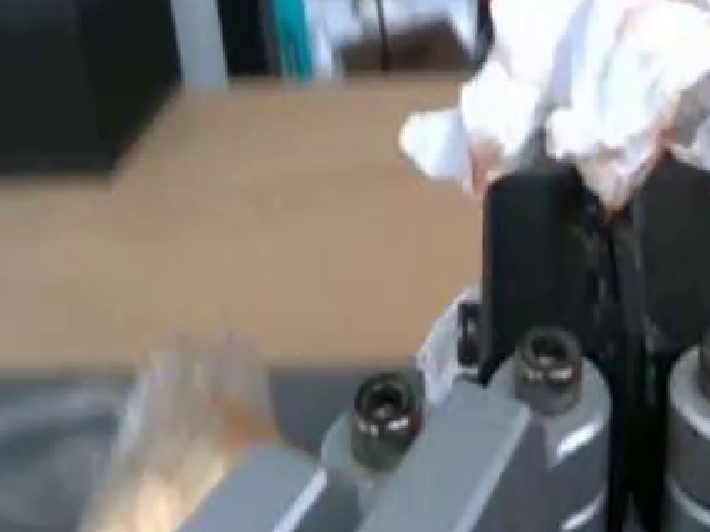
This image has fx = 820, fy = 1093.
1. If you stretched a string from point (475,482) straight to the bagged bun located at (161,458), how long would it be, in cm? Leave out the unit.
20.6
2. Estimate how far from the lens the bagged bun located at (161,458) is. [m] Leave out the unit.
0.268
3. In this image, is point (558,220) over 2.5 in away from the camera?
yes
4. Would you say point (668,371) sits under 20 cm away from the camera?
yes
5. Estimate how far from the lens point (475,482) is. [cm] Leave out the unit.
7.5
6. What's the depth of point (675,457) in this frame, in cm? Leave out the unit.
9.2
